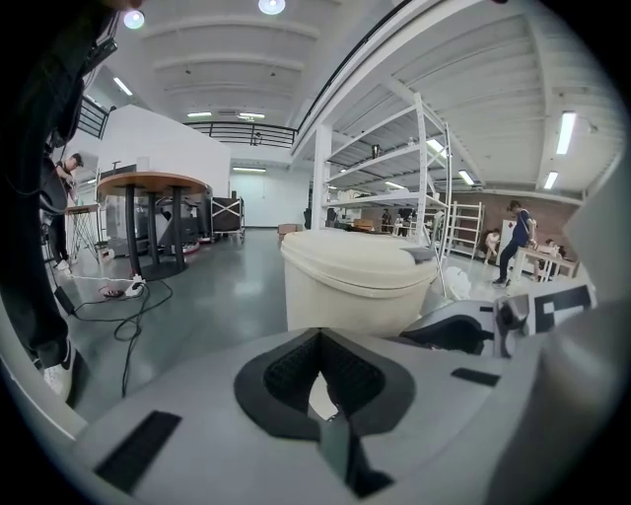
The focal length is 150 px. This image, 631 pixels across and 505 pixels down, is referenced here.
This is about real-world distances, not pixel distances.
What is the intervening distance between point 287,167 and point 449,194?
5.605m

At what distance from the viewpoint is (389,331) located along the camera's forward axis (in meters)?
0.162

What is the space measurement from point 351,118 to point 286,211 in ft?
13.154

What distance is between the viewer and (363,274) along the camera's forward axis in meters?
0.138

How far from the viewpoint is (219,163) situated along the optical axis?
2.572 meters

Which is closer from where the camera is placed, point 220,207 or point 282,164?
point 220,207

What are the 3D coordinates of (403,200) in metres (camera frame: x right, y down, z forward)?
(0.884, -0.549, 1.343)

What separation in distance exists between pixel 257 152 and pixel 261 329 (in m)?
5.173

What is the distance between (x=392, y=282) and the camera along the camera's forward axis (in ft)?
0.441

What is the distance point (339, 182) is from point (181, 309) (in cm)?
270.2

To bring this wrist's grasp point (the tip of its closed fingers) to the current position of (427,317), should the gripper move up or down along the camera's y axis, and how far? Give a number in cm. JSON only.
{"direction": "down", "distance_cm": 2.6}

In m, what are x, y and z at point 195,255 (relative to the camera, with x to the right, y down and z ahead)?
(-1.461, 0.018, 1.506)

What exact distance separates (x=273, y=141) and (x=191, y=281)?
515.3 cm

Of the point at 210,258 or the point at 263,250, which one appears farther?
the point at 263,250

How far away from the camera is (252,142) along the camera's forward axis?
3970mm

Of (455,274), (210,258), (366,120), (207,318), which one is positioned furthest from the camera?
(366,120)

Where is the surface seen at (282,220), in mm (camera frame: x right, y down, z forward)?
(-1370, -1358, 5763)

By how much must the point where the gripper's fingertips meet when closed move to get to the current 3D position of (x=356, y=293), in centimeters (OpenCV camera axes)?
(3.1, -1.5, 3.0)

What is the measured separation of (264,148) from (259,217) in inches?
97.52

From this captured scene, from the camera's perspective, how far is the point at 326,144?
2.480 meters

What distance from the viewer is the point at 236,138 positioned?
3.710 meters

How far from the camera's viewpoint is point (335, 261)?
0.158 m

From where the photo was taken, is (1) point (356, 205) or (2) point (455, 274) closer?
(2) point (455, 274)

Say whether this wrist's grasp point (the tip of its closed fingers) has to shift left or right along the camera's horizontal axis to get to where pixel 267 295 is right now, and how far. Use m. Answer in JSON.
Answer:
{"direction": "left", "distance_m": 0.309}

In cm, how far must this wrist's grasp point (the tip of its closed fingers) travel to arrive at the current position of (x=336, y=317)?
6.3

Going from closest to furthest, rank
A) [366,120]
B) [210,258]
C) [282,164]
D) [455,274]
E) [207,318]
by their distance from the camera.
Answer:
[207,318] → [455,274] → [210,258] → [366,120] → [282,164]

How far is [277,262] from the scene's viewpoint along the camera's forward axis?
149.2 centimetres
